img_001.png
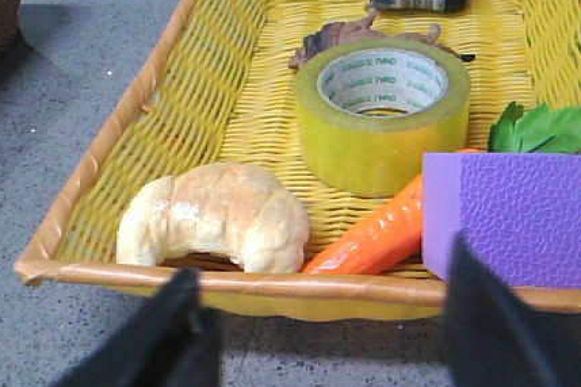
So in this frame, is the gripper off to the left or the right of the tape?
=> left
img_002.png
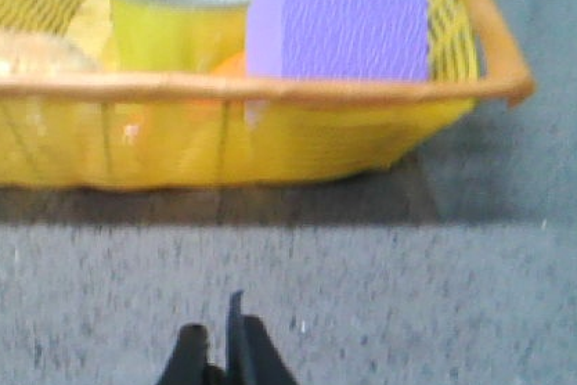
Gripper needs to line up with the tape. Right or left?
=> left
